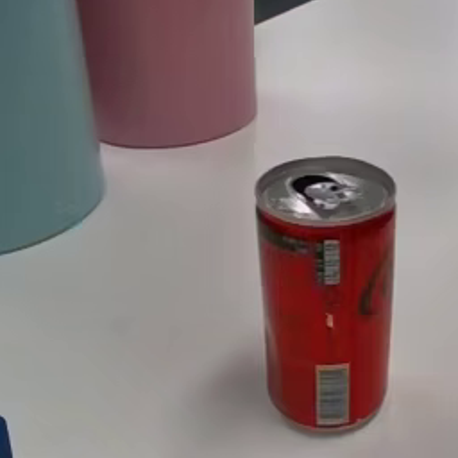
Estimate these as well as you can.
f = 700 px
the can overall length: 111 millimeters.
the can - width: 49 millimeters.
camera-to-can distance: 252 millimeters.
